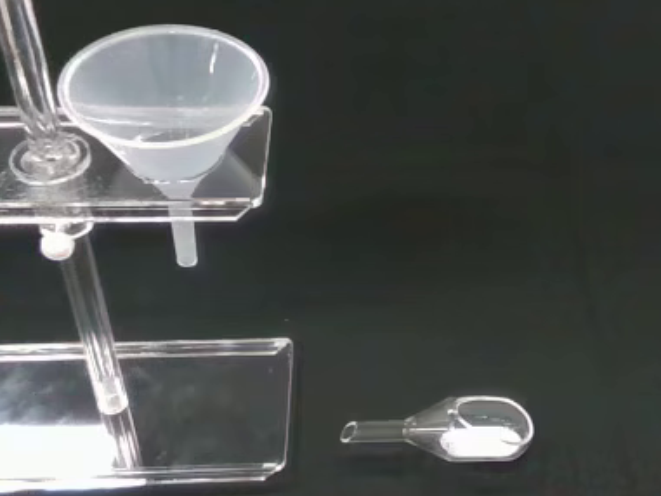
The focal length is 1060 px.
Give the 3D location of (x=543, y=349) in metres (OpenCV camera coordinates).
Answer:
(0.130, 0.062, 0.642)

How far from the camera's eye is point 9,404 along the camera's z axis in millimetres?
628

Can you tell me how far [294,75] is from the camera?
2.856 ft

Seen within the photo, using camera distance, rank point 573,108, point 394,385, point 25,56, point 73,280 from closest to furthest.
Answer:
point 25,56, point 73,280, point 394,385, point 573,108

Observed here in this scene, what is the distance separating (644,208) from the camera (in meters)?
0.735

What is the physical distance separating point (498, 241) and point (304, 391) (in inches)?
7.08

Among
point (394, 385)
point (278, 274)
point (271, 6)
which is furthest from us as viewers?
point (271, 6)

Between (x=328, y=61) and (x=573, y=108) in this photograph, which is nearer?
(x=573, y=108)

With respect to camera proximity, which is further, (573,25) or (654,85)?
(573,25)

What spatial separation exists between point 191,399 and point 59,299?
125 mm

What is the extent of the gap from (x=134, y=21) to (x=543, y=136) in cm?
37.8

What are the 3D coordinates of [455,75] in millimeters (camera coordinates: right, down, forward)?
(103, -143, 865)

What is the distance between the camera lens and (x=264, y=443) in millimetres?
599

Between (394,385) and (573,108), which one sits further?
(573,108)

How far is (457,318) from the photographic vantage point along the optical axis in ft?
2.180

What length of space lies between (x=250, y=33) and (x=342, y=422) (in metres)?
0.428

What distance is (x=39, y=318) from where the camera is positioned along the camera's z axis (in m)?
0.677

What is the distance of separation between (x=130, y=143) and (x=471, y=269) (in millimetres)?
311

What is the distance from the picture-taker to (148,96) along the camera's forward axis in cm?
49.9

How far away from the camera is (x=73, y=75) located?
18.63 inches

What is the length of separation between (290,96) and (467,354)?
30.3cm

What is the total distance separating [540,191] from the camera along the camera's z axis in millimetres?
752

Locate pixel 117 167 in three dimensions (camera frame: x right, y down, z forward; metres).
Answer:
(-0.096, -0.037, 0.490)
